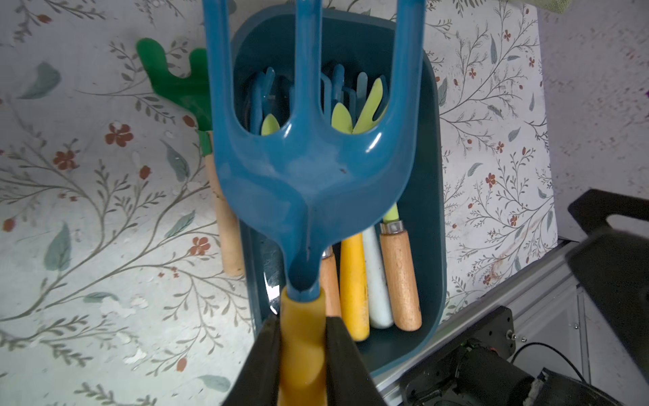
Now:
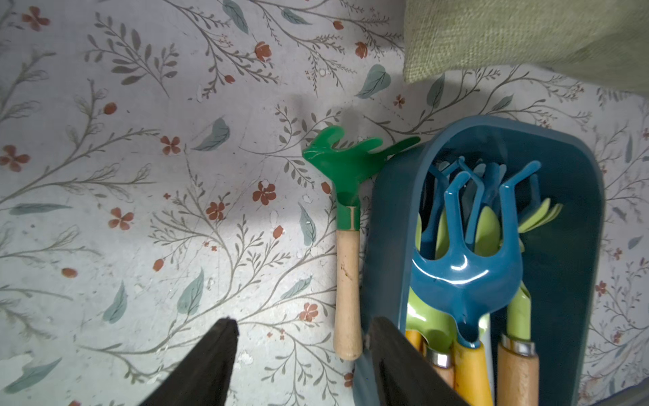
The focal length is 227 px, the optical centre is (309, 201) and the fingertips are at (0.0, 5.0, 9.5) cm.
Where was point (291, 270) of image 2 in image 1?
[170, 208]
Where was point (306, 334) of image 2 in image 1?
[202, 268]
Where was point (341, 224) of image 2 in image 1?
[205, 150]
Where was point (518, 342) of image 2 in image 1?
[389, 224]
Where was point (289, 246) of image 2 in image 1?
[161, 185]
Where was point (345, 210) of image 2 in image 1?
[205, 135]
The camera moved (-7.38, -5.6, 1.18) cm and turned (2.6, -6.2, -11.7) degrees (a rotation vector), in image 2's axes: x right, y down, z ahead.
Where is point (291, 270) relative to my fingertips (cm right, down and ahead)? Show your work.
Same point in image 1: (170, 208)
Lens distortion: small
Without the rotation = (170, 208) rotated by (-2.6, 6.2, 11.7) degrees = (202, 193)
Shift in x = 202 - 291 = -89 px
Pixels from centre = 202 - 309 = -107 px
Depth = (focal length × move right - pixels from centre × move ahead) / shift = (227 × (-7.38) - (-107) × 1.18) / (-89) = (-1675.26 - (-126.26)) / (-89) = -1549 / (-89) = 17.4 cm
Right of the camera ≈ -1.3 cm
Down from the camera ≈ 5.0 cm
Offset = (right, down, depth) - fingertips = (-1.3, 5.0, 17.4) - (0.0, 5.0, 9.5) = (-1.3, 0.0, 7.9) cm
If I closed now, would that point be between the fingertips? no
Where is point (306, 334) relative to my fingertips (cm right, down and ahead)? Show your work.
Same point in image 1: (202, 268)
Lens distortion: small
Without the rotation = (202, 268) rotated by (-2.6, 6.2, 11.7) degrees = (218, 256)
Shift in x = 218 - 306 = -88 px
Pixels from centre = 218 - 309 = -91 px
Depth = (focal length × move right - pixels from centre × move ahead) / shift = (227 × (-7.38) - (-91) × 1.18) / (-88) = (-1675.26 - (-107.38)) / (-88) = -1567.88 / (-88) = 17.8 cm
Right of the camera ≈ -0.2 cm
Down from the camera ≈ 9.8 cm
Offset = (right, down, depth) - fingertips = (-0.2, 9.8, 17.8) - (0.0, 5.0, 9.5) = (-0.2, 4.8, 8.3) cm
If I closed now, would that point be between the fingertips? no
